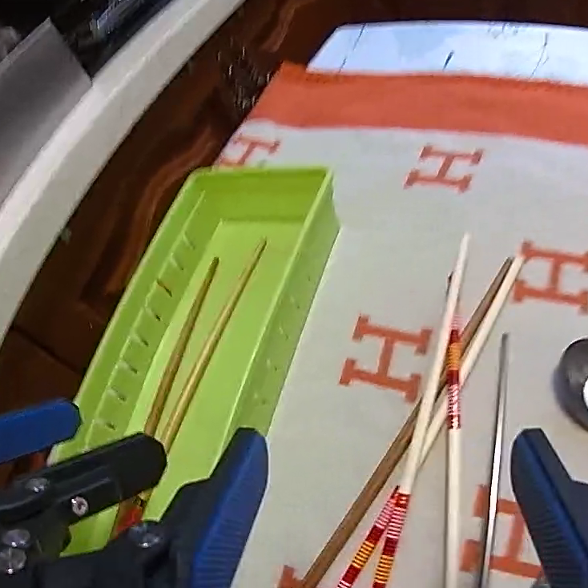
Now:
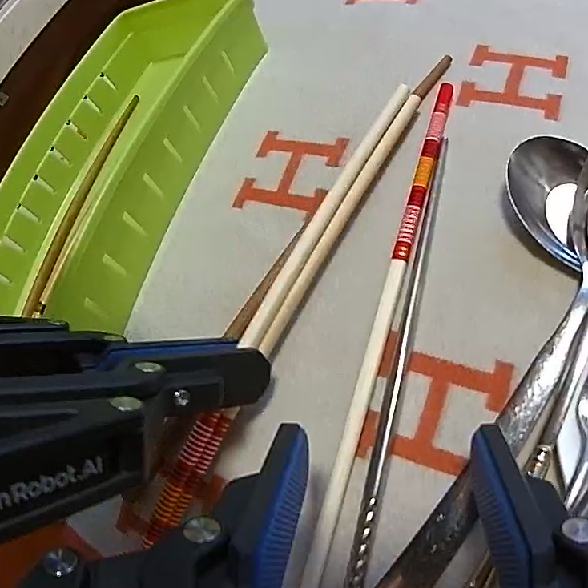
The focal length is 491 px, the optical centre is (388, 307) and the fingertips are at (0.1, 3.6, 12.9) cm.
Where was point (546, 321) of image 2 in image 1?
out of view
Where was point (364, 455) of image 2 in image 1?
[469, 570]
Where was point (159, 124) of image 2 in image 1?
[276, 314]
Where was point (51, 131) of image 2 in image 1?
[144, 290]
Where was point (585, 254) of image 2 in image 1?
out of view
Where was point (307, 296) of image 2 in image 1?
[422, 461]
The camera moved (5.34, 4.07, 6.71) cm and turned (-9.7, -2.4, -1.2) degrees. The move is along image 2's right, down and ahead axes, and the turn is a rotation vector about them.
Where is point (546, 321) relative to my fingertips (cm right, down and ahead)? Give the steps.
Match in image 1: out of view, so can't triangulate
Depth by eye: about 15.6 cm
Right of the camera: about 5.2 cm
Down from the camera: about 0.5 cm
From the fingertips = (right, down, depth) - fingertips = (5.2, 0.5, 15.6) - (0.1, 3.6, 12.9) = (5.1, -3.1, 2.7) cm
If I closed now, would that point be between the fingertips? no
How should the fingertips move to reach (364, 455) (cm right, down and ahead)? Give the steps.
Match in image 1: (469, 570)
Lens distortion: too large to triangulate
Depth by eye: about 15.4 cm
Right of the camera: about -0.8 cm
Down from the camera: about 4.8 cm
From the fingertips = (right, down, depth) - fingertips = (-0.8, 4.8, 15.4) - (0.1, 3.6, 12.9) = (-0.9, 1.2, 2.5) cm
If I closed now, would that point be between the fingertips? no
